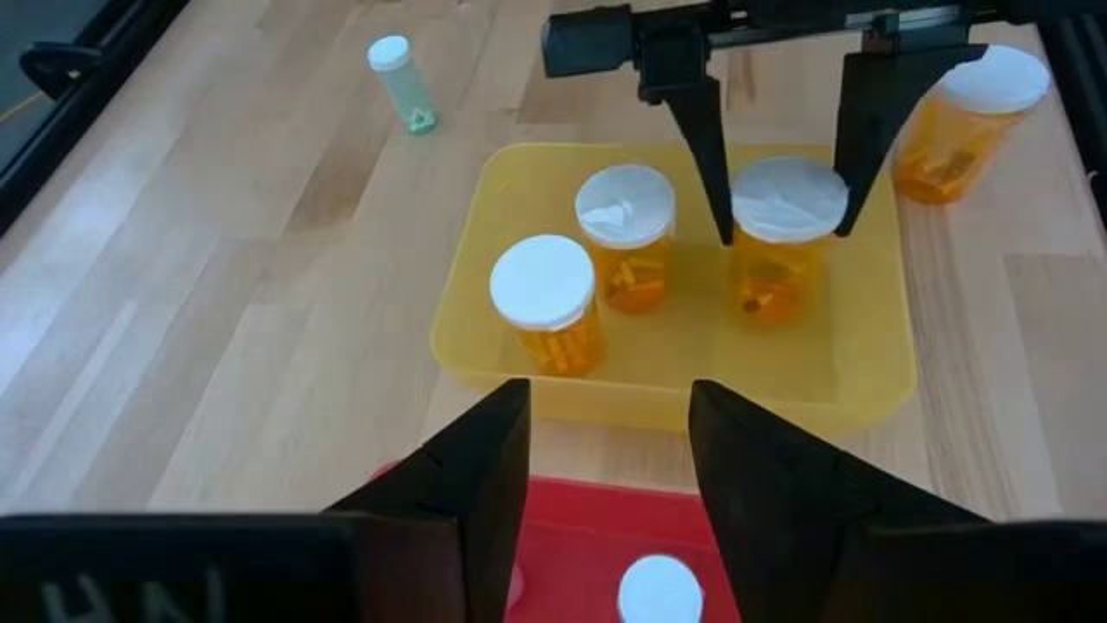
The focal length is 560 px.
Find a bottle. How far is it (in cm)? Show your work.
Location: (390, 52)
Edge pixels: (383, 39), (420, 133)
Span in pixels = sqrt((420 - 383)^2 + (133 - 39)^2) = 101 px
True span: about 6.5 cm
Distance = focal length * true span / span in pixels = 560 * 6.5 / 101 = 36.0 cm
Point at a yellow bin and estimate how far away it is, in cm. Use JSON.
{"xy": [824, 369], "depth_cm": 27.0}
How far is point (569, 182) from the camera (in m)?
0.292
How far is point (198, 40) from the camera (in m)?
0.521
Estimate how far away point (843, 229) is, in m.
0.234
